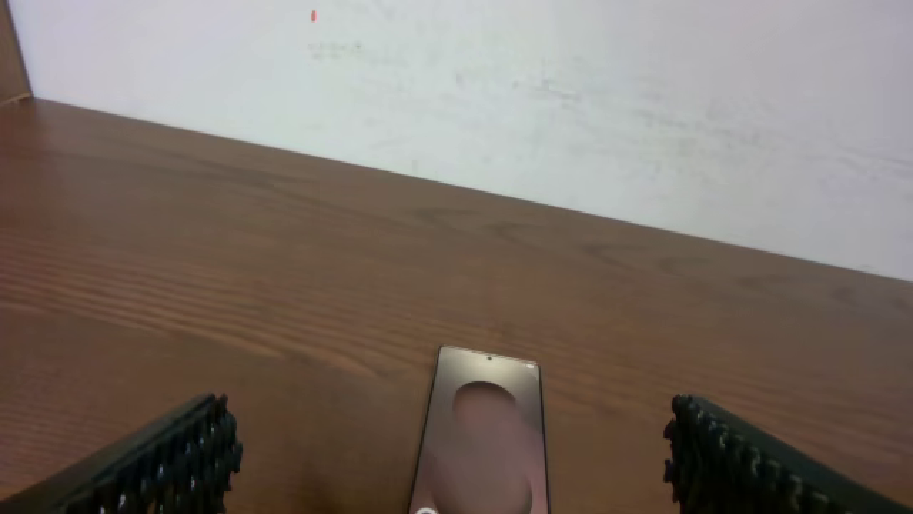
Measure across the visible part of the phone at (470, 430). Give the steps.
True size ≈ 8.0 cm
Edges: (424, 430), (544, 430)
Size in pixels = 544 - 424 = 120 px
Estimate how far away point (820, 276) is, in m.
0.62
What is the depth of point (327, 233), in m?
0.46
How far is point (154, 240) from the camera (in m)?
0.39
